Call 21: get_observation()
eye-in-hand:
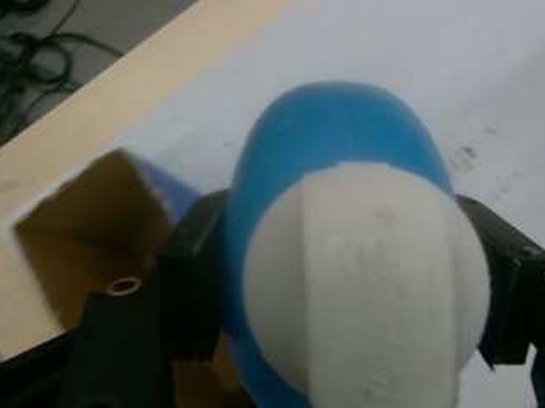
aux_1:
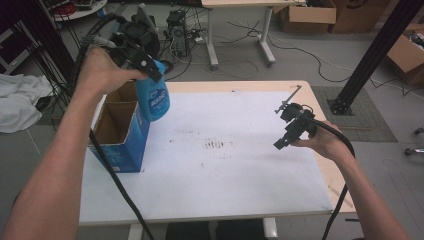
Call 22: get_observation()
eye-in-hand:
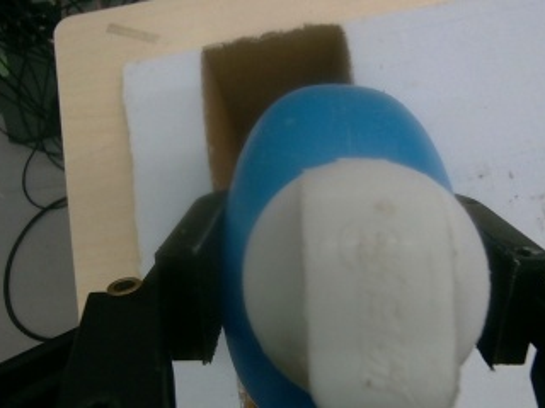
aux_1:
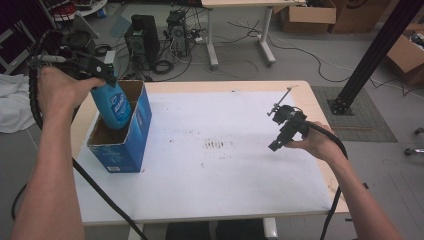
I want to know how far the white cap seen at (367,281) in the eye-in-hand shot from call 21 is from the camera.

Roughly 2.0 in

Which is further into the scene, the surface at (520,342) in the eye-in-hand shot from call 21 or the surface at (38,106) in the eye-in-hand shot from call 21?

The surface at (38,106) in the eye-in-hand shot from call 21

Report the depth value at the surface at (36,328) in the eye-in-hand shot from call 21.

Roughly 17.3 in

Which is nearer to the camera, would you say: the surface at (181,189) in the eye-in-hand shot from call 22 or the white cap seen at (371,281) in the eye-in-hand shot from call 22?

The white cap seen at (371,281) in the eye-in-hand shot from call 22

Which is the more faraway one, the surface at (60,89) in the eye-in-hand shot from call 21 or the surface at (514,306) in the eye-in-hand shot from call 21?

The surface at (60,89) in the eye-in-hand shot from call 21

